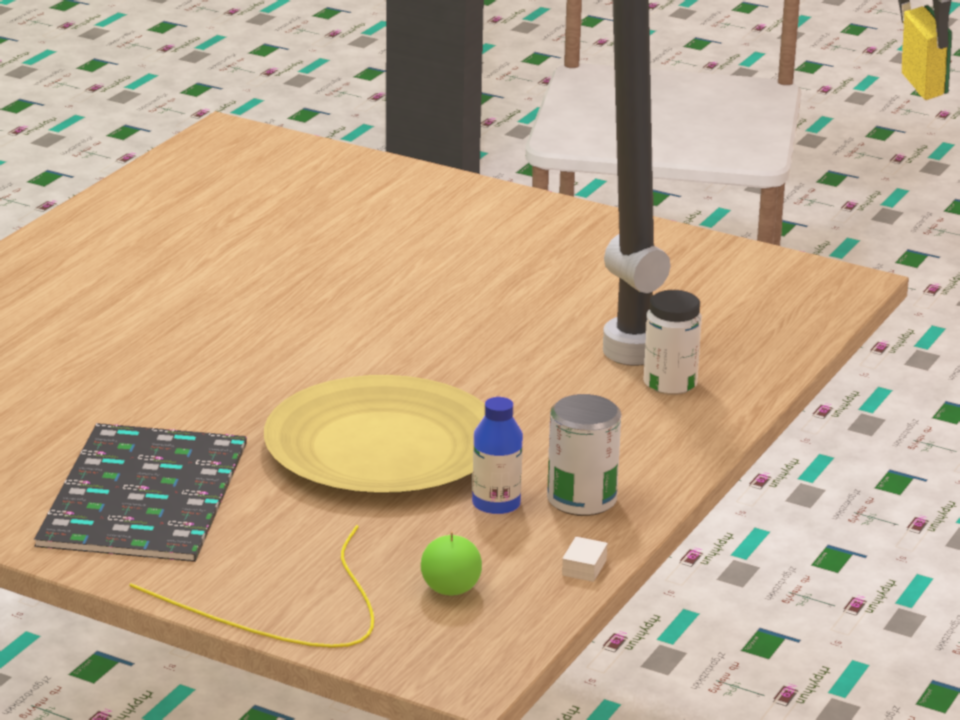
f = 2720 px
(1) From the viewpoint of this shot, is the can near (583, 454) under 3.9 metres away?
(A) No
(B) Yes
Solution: (B) Yes
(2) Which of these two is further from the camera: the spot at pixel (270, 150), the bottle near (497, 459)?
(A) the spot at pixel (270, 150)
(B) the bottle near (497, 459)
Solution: (A) the spot at pixel (270, 150)
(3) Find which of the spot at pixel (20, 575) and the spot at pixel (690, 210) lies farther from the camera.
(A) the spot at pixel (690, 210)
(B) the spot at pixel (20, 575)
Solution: (A) the spot at pixel (690, 210)
